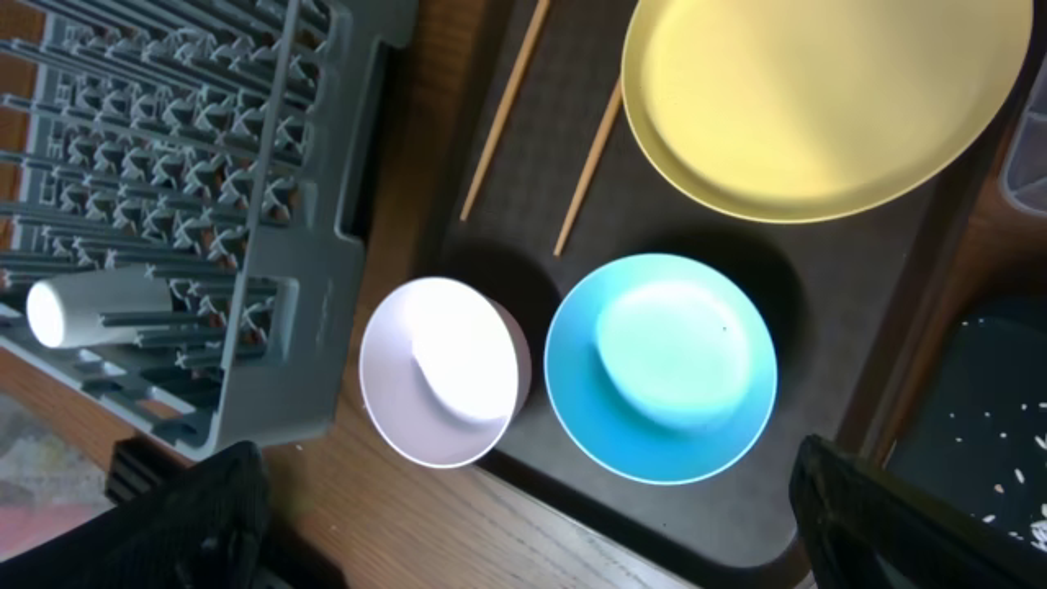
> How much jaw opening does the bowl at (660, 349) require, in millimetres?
Something like 119 mm.
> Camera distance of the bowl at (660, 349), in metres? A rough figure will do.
Estimated at 0.32 m.
